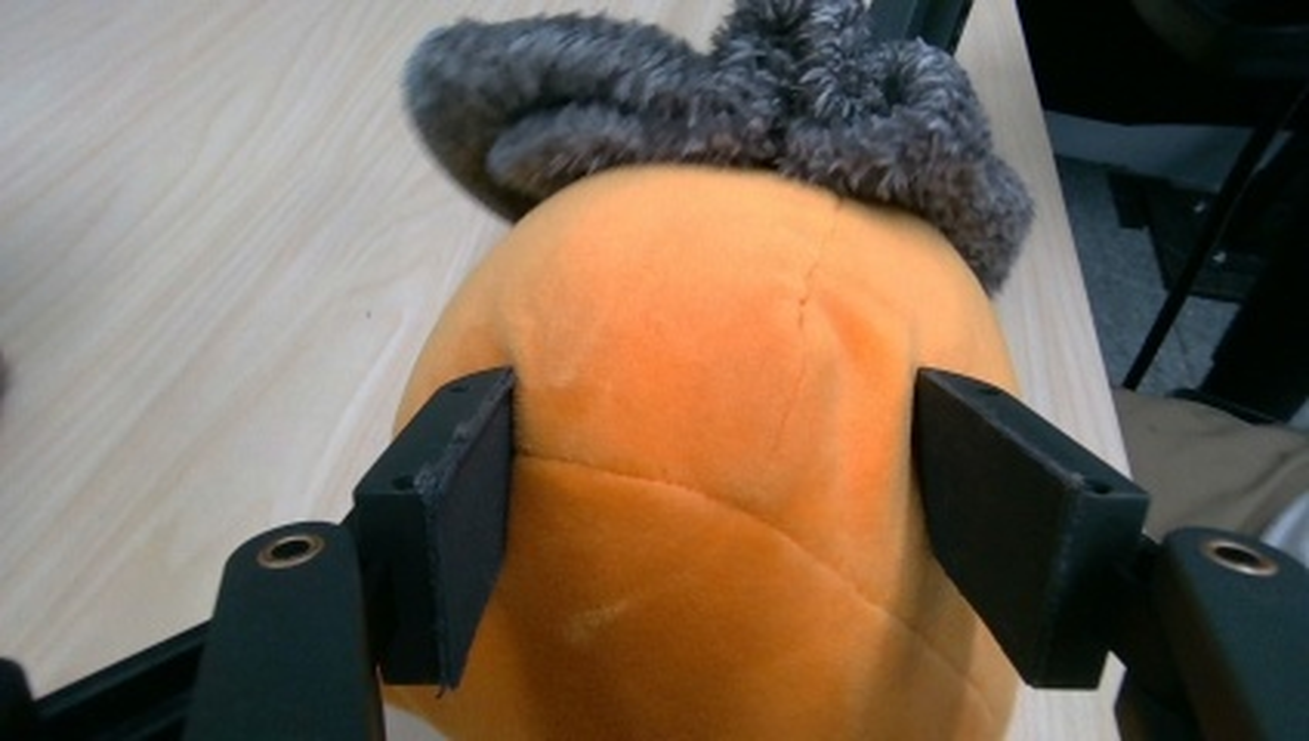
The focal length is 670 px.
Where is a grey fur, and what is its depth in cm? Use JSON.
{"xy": [551, 100], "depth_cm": 10.9}
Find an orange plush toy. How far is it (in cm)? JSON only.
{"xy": [720, 294], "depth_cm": 8.8}
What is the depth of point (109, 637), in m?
0.16
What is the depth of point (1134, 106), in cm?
108.8
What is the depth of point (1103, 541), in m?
0.07
